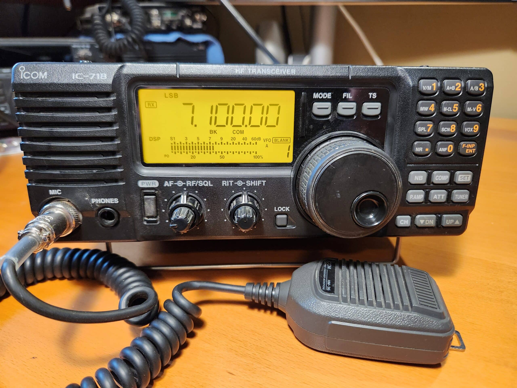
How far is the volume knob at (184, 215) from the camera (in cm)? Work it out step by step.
Endpoints: (186, 191), (186, 232)
True span ≈ 2.1 cm
Span in the image = 232 − 191 = 41 px
Focal length ≈ 340 px
Depth = focal length × true span / span in the image = 340 × 2.1 / 41 = 17.4 cm
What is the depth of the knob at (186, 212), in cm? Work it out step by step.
Endpoints: (186, 191), (186, 232)
True span ≈ 2.1 cm
Span in the image = 232 − 191 = 41 px
Depth = focal length × true span / span in the image = 340 × 2.1 / 41 = 17.4 cm
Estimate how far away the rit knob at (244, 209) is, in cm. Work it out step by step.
Endpoints: (244, 191), (244, 231)
True span ≈ 2.1 cm
Span in the image = 231 − 191 = 40 px
Depth = focal length × true span / span in the image = 340 × 2.1 / 40 = 17.9 cm
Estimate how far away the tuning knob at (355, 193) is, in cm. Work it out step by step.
Endpoints: (297, 186), (401, 186)
True span ≈ 5.3 cm
Span in the image = 401 − 297 = 104 px
Depth = focal length × true span / span in the image = 340 × 5.3 / 104 = 17.3 cm
